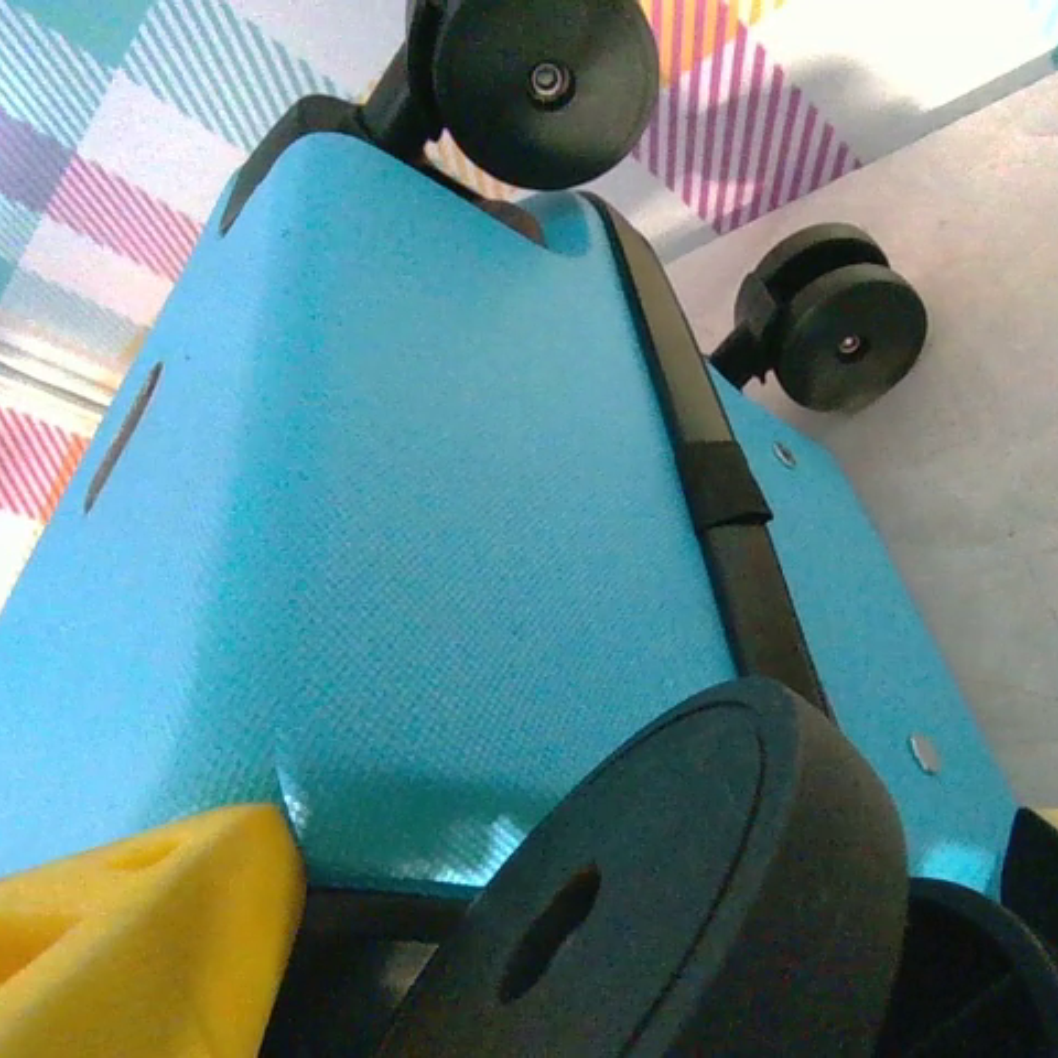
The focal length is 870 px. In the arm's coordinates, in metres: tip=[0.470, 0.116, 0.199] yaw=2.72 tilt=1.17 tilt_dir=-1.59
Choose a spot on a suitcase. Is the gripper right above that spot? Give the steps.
Suitcase: at (369, 574)
Where the gripper would land: (645, 858)
Offset right in the image ≈ -0.036 m
Offset up in the image ≈ 0.042 m
Image right, in the arm's axes = (cos(yaw), sin(yaw)) = (cos(2.72), sin(2.72)) = (-0.912, 0.409)
Image up, in the arm's axes = (-sin(yaw), cos(yaw)) = (-0.409, -0.912)
Move = offset right × image right + offset up × image up = -0.036 × (-0.912, 0.409) + 0.042 × (-0.409, -0.912) = (0.016, -0.053) m
Goal = tip + move = (0.470, 0.116) + (0.016, -0.053) = (0.486, 0.063) m
Distance to move = √(0.016² + (-0.053)²) = 0.055 m
Lined up (within 0.02 m)? 0.055 ≥ 0.02, so no
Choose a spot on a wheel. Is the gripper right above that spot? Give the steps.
Wheel: at (545, 87)
Where the gripper would land: (645, 858)
Offset right in the image ≈ -0.032 m
Offset up in the image ≈ 0.186 m
Image right, in the arm's axes = (cos(yaw), sin(yaw)) = (cos(2.72), sin(2.72)) = (-0.912, 0.409)
Image up, in the arm's axes = (-sin(yaw), cos(yaw)) = (-0.409, -0.912)
Move = offset right × image right + offset up × image up = -0.032 × (-0.912, 0.409) + 0.186 × (-0.409, -0.912) = (-0.047, -0.183) m
Goal = tip + move = (0.470, 0.116) + (-0.047, -0.183) = (0.423, -0.067) m
Distance to move = √((-0.047)² + (-0.183)²) = 0.189 m
Lined up (within 0.02 m)? 0.189 ≥ 0.02, so no
